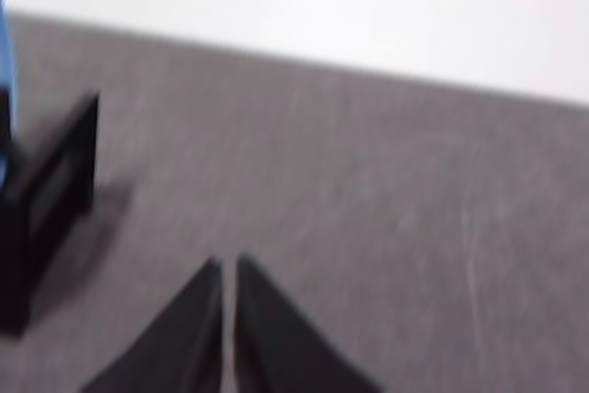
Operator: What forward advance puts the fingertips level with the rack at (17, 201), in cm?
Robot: 14.0 centimetres.
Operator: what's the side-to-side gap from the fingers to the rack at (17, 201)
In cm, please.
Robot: 9.1 centimetres to the left.
